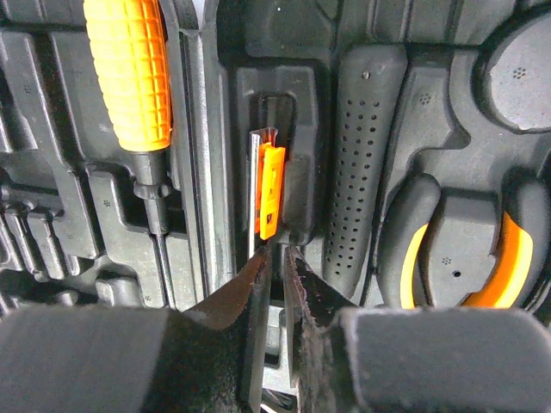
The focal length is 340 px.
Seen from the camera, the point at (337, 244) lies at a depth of 140 mm.
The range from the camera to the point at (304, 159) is 123 mm.
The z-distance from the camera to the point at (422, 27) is 114 mm.
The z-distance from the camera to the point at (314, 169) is 126 mm.
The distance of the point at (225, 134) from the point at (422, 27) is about 77 mm.
